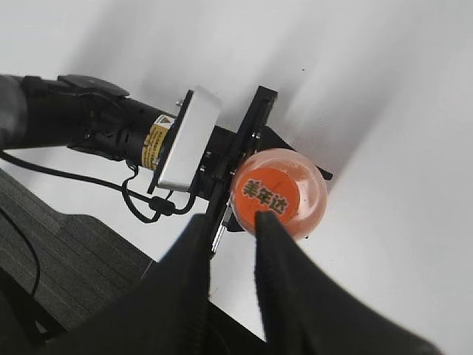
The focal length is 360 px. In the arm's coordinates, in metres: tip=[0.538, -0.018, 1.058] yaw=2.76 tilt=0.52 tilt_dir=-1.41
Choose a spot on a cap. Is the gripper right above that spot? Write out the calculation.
Cap: at (269, 194)
Where the gripper would land: (262, 219)
Gap right in the picture ≈ 0.003 m
Gap up in the picture ≈ 0.011 m
Picture right, in the arm's axes = (cos(yaw), sin(yaw)) = (cos(2.76), sin(2.76)) = (-0.928, 0.372)
Picture up, in the arm's axes = (-sin(yaw), cos(yaw)) = (-0.372, -0.928)
Move = gap right * picture right + gap up * picture up = 0.003 * (-0.928, 0.372) + 0.011 * (-0.372, -0.928) = (-0.007, -0.009) m
Goal = tip + move = (0.538, -0.018) + (-0.007, -0.009) = (0.531, -0.027) m
Length of the move = sqrt((-0.007)^2 + (-0.009)^2) = 0.011 m
Lined up (within 0.02 m)? 0.011 < 0.02, so yes
